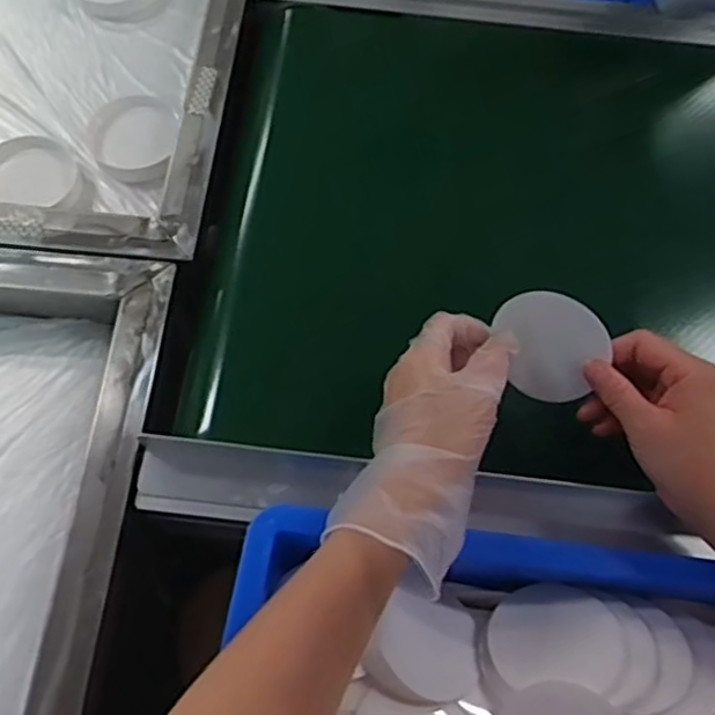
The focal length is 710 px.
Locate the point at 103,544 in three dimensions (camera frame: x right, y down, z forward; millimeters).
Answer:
(-150, 110, 422)

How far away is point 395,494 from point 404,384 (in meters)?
0.072

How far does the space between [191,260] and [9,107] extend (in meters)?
0.248

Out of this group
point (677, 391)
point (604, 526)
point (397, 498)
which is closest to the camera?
point (397, 498)

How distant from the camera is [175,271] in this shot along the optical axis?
50.3 centimetres

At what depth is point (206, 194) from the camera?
529 mm

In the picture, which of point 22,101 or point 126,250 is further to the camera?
point 22,101

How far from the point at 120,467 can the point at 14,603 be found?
10.3cm

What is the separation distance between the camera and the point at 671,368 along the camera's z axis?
399 millimetres

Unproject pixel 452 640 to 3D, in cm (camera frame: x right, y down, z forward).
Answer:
(5.5, 16.4, 41.4)

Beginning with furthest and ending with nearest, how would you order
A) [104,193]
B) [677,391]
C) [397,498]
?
[104,193], [677,391], [397,498]

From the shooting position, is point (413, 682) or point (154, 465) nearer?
point (413, 682)

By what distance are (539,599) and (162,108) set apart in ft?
1.567

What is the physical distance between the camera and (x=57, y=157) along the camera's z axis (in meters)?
0.571

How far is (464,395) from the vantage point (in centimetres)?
38.5

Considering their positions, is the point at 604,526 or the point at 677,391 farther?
the point at 604,526

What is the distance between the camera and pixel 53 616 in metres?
0.403

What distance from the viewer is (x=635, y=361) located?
0.417 meters

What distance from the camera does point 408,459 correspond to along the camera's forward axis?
366mm

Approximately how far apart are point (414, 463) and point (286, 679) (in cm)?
11.8

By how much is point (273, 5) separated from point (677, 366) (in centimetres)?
46.5

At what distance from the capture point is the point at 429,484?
36.1 centimetres

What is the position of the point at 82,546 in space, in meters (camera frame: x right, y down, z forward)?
(-0.161, 0.111, 0.419)
